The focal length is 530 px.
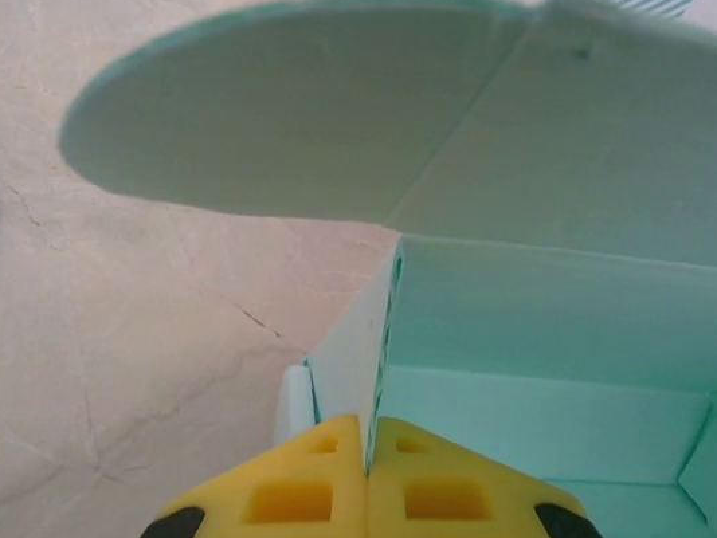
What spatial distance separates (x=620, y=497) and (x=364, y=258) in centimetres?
13.0

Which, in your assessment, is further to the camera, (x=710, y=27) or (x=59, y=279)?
(x=710, y=27)

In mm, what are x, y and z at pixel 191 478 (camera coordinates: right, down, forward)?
(-51, 63, 162)

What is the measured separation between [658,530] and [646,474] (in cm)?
1.8

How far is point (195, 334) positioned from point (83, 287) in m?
0.044

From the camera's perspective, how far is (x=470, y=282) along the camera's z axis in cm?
10.2

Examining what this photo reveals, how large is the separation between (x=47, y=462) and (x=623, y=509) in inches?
7.38

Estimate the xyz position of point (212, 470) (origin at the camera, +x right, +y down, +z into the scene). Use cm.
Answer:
(-4.5, 6.2, 16.4)

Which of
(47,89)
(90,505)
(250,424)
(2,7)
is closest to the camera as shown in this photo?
(90,505)

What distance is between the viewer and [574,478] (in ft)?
0.611

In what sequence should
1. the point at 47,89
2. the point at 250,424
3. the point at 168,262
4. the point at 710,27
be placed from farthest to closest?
the point at 710,27, the point at 47,89, the point at 168,262, the point at 250,424

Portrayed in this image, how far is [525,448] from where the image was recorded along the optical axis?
17.8cm

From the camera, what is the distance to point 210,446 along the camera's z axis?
168 millimetres

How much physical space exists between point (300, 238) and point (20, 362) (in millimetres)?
109

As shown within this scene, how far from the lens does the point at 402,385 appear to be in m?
0.161

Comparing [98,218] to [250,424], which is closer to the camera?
[250,424]

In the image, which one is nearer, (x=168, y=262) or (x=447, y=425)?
(x=447, y=425)

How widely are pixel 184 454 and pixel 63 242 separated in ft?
0.309

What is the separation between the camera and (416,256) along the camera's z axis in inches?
3.62

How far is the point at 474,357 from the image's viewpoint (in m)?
0.150

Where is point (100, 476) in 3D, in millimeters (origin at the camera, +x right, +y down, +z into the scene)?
(-76, 61, 156)

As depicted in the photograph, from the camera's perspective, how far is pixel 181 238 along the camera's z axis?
211mm

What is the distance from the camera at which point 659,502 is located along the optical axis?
18.8cm
